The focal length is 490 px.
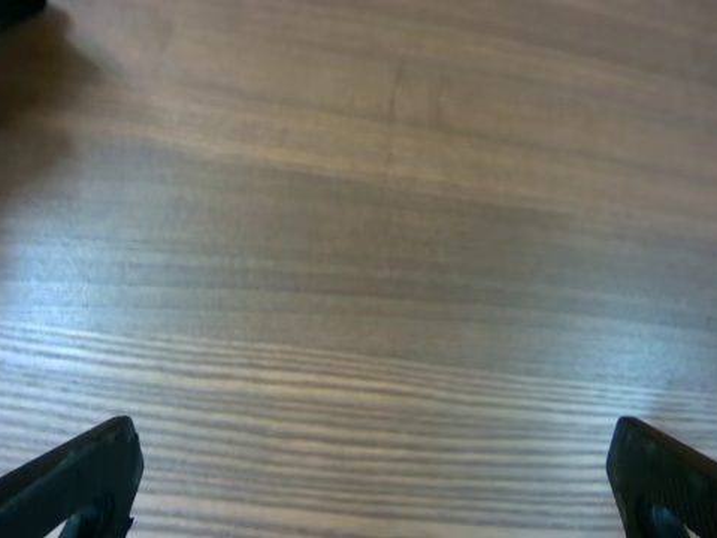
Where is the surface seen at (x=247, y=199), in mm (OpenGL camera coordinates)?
(-72, 45, -320)

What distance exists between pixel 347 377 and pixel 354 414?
0.075ft

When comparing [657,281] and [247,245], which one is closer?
[247,245]

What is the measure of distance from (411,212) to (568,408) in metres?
0.172

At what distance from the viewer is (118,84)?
12.77 inches

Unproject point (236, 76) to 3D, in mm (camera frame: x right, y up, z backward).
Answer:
(-85, 134, -342)

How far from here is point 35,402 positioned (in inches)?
10.48

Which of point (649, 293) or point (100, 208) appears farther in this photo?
point (649, 293)

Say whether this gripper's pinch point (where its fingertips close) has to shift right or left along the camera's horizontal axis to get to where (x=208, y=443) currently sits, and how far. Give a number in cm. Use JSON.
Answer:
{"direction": "left", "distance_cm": 8.8}

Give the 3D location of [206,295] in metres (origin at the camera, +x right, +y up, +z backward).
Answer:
(-0.092, -0.016, -0.299)

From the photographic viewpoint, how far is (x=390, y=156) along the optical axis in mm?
349

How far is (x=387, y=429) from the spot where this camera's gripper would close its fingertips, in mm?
214

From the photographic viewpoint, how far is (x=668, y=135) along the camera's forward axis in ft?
1.336

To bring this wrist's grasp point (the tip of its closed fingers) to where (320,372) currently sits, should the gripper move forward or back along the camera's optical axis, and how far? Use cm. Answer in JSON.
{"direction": "forward", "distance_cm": 20.5}

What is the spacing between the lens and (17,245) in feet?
0.938

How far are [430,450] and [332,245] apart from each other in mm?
145

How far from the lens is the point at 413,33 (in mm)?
382

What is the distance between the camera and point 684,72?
432 millimetres

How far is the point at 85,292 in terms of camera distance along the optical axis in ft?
0.938

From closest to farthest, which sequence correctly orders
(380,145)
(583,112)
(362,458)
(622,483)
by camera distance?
(622,483)
(362,458)
(380,145)
(583,112)

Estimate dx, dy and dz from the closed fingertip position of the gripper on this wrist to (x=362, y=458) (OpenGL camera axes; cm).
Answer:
(-0.1, -8.0, -19.6)

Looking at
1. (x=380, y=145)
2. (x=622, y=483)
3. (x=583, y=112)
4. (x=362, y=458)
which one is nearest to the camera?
(x=622, y=483)

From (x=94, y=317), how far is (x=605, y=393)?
33.4 cm

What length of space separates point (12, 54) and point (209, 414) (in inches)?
10.26

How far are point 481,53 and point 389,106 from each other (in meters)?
0.100

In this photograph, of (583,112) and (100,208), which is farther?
(583,112)

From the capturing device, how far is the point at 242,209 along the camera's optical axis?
0.317m
